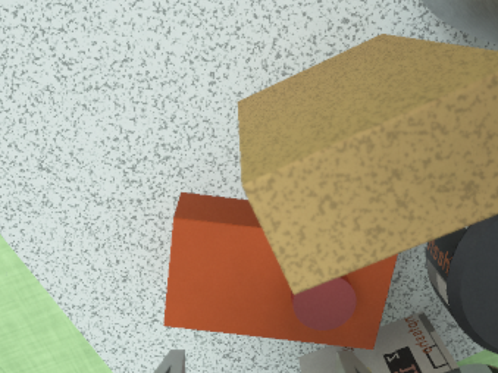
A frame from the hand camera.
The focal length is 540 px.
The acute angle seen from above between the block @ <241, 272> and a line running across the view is 8 deg.
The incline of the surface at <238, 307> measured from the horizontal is 0 deg.
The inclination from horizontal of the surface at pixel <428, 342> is 90 deg.
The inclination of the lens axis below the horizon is 72 deg.
